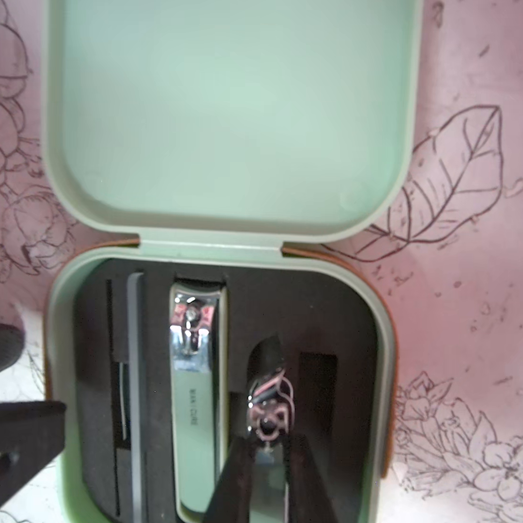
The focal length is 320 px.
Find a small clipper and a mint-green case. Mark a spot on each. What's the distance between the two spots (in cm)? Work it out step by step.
Small clipper: at (197, 318), depth ≈ 9.8 cm
Mint-green case: at (229, 110), depth ≈ 9.8 cm
Gap in the image plane ≈ 6.0 cm
Depth gap = 9.8 - 9.8 = 0.0 cm
Straight-line distance = √(gap in the image plane² + depth gap²) = √(6.0² + 0.0²) = 6.0 cm
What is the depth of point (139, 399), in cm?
10.6
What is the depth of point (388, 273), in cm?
10.5
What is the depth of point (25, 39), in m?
0.109
